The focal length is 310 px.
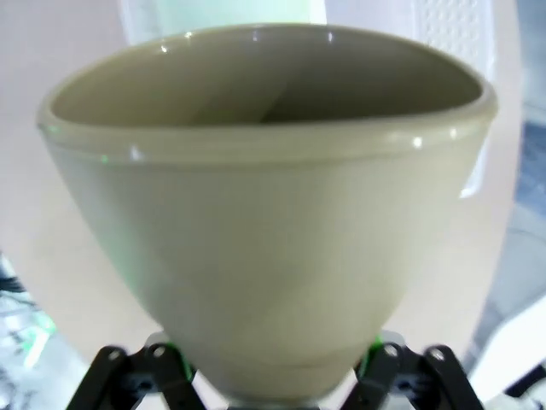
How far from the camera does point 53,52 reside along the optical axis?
168 millimetres

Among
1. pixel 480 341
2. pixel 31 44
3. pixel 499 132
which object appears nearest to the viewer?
pixel 31 44

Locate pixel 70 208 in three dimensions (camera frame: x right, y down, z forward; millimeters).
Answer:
(-176, -6, 228)

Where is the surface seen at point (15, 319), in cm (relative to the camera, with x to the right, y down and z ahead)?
(-50.3, 20.3, 42.6)

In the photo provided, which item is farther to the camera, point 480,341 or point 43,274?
point 480,341

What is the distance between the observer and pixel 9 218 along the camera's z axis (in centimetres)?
21.7

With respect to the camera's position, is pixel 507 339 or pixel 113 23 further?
pixel 507 339

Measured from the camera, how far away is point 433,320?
1.297 ft

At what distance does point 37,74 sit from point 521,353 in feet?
4.444

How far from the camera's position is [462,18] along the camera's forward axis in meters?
0.204

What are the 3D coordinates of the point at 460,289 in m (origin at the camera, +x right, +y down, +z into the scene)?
(0.264, 0.105, 0.375)

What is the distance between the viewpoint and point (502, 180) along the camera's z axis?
0.973ft

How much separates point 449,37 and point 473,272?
0.305 meters

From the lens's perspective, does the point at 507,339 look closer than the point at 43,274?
No

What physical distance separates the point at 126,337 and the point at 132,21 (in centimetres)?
31.5

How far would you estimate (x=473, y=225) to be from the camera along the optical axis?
0.320 m

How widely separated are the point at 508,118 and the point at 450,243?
6.36 inches

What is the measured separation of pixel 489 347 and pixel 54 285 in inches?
35.11

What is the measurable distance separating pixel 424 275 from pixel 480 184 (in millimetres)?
127

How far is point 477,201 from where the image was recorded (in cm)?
30.3

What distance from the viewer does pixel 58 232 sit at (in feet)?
0.772

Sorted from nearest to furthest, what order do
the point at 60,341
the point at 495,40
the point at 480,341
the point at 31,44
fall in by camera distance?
1. the point at 31,44
2. the point at 495,40
3. the point at 60,341
4. the point at 480,341

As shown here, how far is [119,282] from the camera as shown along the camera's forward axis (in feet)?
0.888
